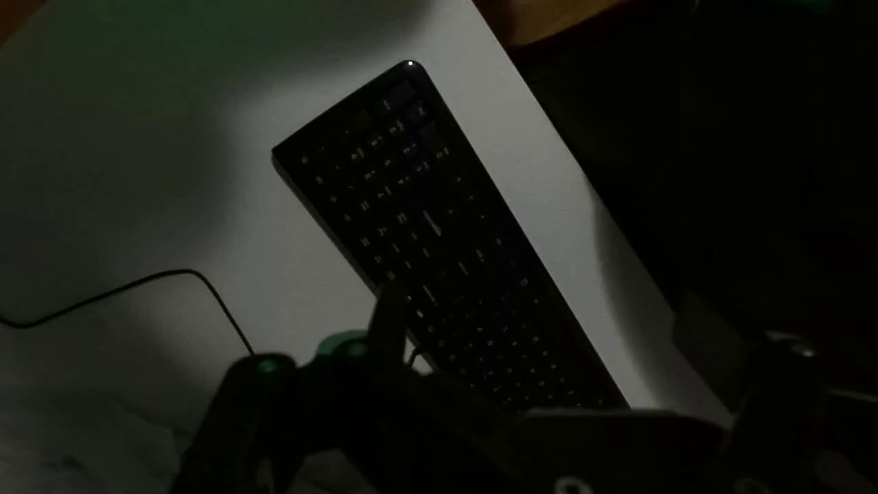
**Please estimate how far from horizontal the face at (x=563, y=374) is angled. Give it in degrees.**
4°

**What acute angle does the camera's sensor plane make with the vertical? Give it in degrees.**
68°

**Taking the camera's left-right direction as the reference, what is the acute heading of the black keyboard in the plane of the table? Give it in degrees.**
58°

